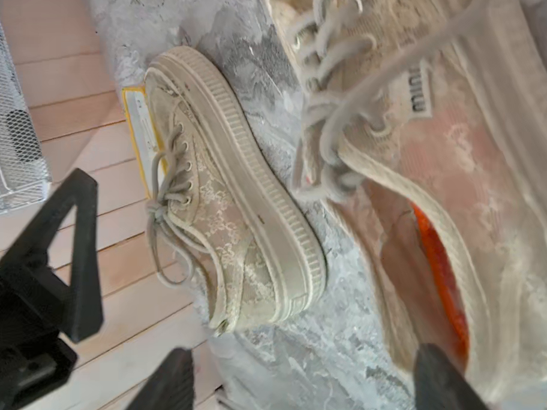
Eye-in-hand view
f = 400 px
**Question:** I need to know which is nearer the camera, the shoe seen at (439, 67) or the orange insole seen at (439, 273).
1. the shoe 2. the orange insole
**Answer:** 1. the shoe

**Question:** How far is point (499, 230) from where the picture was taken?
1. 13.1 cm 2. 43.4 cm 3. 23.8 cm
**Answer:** 1. 13.1 cm

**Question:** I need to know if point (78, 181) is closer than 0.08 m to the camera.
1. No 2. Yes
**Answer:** 1. No

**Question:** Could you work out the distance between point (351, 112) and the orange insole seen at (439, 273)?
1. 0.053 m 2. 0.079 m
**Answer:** 2. 0.079 m

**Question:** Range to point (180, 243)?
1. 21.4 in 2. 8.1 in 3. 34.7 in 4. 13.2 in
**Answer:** 4. 13.2 in

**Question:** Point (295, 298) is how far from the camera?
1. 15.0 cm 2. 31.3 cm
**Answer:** 2. 31.3 cm

